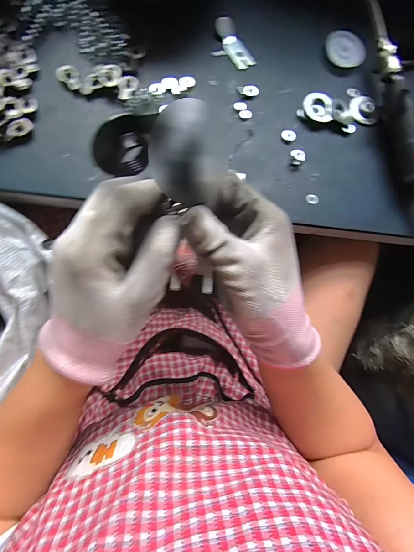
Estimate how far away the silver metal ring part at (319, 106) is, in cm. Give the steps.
Opposite edges: (317, 92), (317, 122)
Physical size: about 3.9 cm
Apparent size = 122 - 92 = 30 px
Focal length: about 290 px
Depth = focal length * physical size / apparent size = 290 * 3.9 / 30 = 37.7 cm
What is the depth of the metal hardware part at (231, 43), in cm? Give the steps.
Opposite edges: (217, 17), (246, 69)
Physical size: about 7.4 cm
Apparent size = sqrt((246 - 217)^2 + (69 - 17)^2) = 60 px
Depth = focal length * physical size / apparent size = 290 * 7.4 / 60 = 35.8 cm
